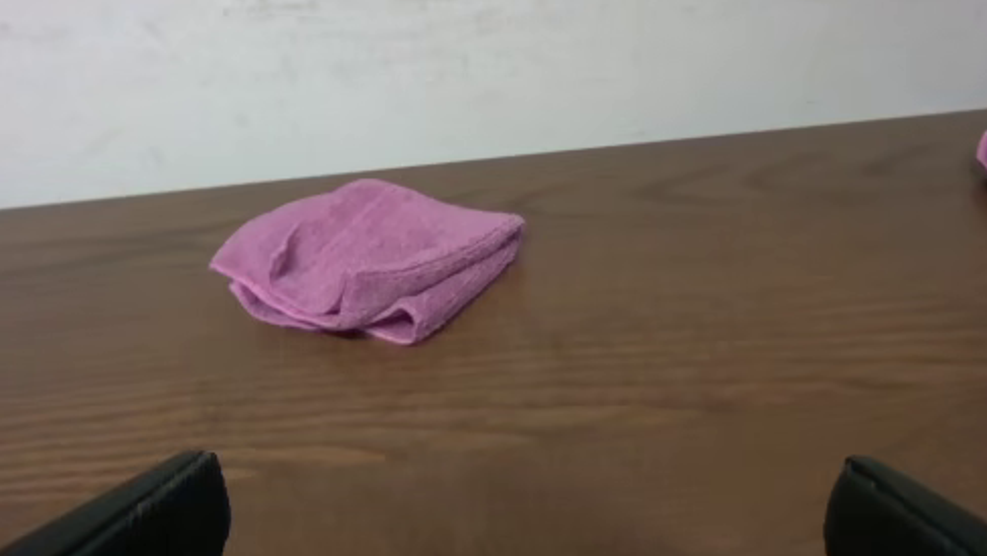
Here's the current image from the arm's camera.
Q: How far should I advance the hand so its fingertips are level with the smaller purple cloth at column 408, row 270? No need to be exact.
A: approx. 28 cm
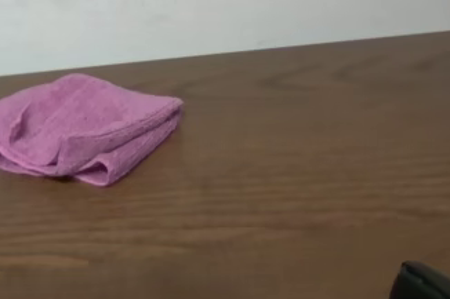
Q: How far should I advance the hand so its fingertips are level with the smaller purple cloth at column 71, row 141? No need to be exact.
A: approx. 27 cm
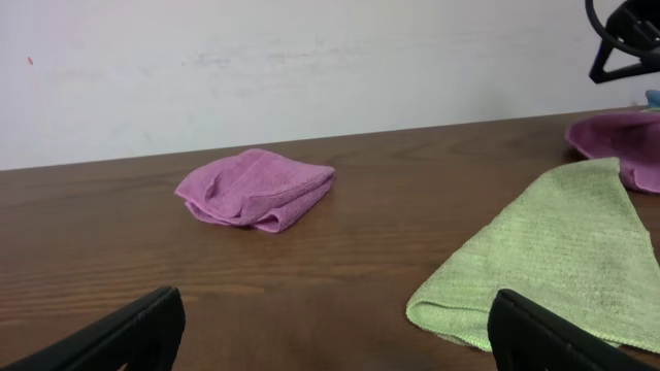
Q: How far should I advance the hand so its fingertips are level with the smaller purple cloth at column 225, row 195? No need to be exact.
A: approx. 31 cm
